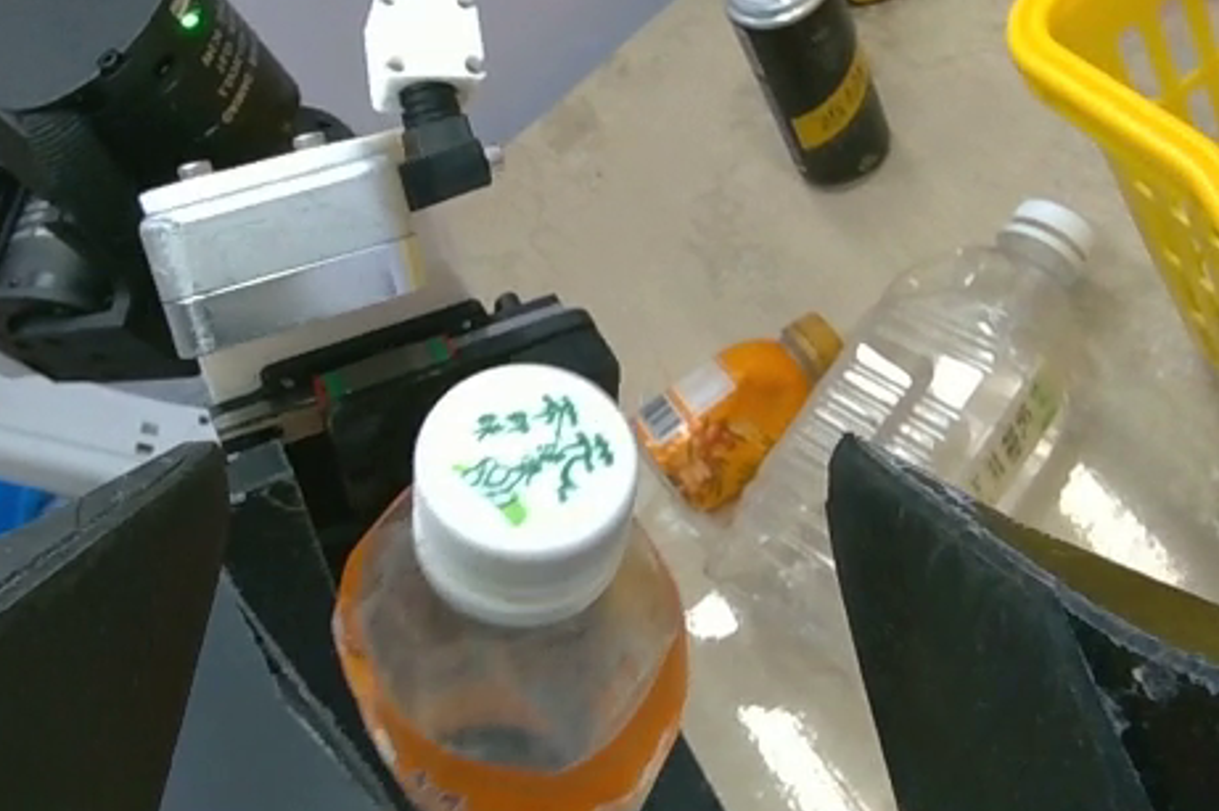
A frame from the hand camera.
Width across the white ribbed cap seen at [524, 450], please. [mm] About 28 mm.
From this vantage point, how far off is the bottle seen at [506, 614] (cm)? About 13.8 cm.
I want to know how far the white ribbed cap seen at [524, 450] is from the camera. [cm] About 13.5 cm.
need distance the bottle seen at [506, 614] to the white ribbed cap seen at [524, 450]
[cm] About 2.3 cm.
